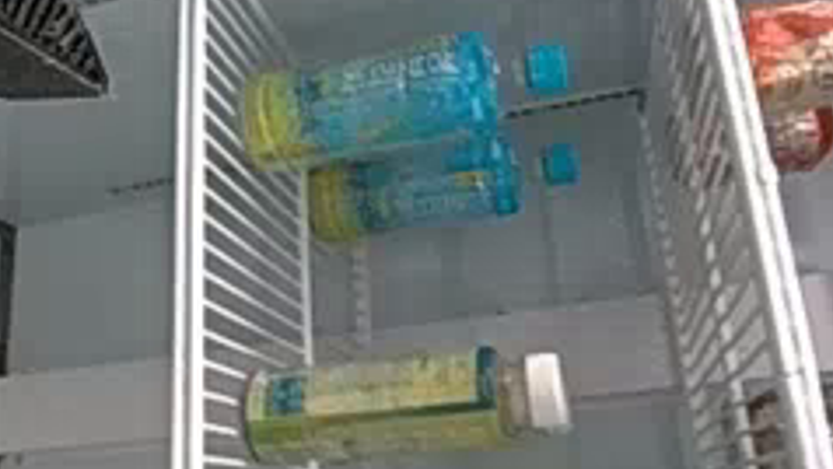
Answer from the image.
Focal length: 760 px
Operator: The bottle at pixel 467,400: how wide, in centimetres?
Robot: 5.3
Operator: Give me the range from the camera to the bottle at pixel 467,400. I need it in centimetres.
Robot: 41.0
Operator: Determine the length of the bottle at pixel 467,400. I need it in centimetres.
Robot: 17.9
